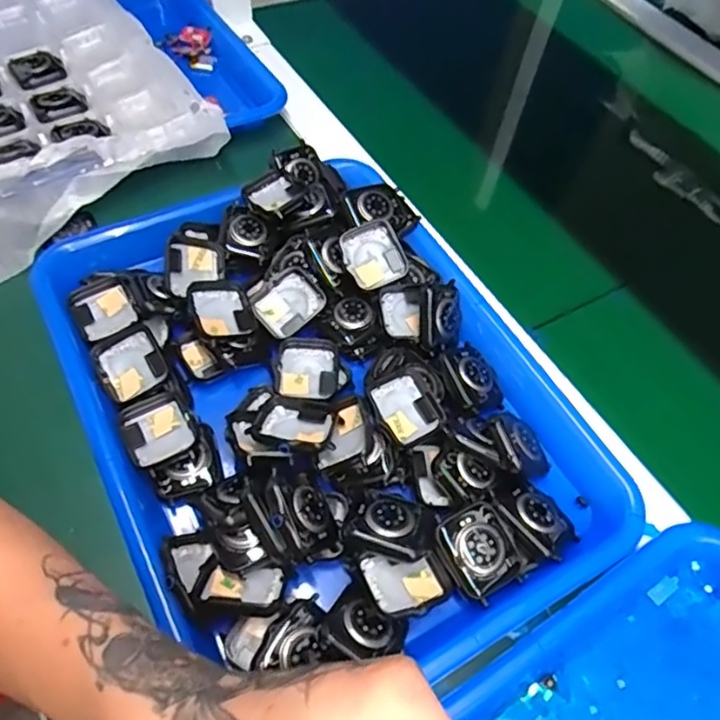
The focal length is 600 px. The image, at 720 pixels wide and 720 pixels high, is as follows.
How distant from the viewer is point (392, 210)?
0.41 metres

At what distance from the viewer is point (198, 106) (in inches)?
17.23

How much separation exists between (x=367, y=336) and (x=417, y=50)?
21.79 inches

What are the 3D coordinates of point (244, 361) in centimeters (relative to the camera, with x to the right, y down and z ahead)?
(-7.1, 0.1, 37.4)

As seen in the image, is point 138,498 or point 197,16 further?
point 197,16

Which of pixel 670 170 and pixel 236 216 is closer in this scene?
pixel 236 216

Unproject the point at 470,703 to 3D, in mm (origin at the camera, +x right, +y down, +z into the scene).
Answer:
(49, 154, 271)

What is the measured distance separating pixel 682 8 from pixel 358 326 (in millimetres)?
550

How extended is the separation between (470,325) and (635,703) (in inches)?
8.76

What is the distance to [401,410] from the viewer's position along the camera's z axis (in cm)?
35.1

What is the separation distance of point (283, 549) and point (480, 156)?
81.2cm

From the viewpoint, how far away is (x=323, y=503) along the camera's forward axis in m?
0.31

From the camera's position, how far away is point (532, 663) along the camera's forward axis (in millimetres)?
282

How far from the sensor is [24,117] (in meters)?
0.46

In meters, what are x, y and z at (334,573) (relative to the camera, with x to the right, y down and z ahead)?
(-0.014, 0.116, 0.329)

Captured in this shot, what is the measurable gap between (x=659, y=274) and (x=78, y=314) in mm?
1233

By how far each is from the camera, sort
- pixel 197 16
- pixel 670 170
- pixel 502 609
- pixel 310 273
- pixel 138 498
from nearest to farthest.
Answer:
pixel 502 609 < pixel 138 498 < pixel 310 273 < pixel 197 16 < pixel 670 170

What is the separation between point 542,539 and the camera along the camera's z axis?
316 mm

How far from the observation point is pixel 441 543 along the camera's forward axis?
30.5cm

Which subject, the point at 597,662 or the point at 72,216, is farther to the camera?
the point at 72,216

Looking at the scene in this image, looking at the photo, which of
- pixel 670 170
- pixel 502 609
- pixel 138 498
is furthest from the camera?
pixel 670 170

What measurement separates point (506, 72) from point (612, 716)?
0.80m

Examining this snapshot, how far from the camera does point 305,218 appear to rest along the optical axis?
0.41 meters
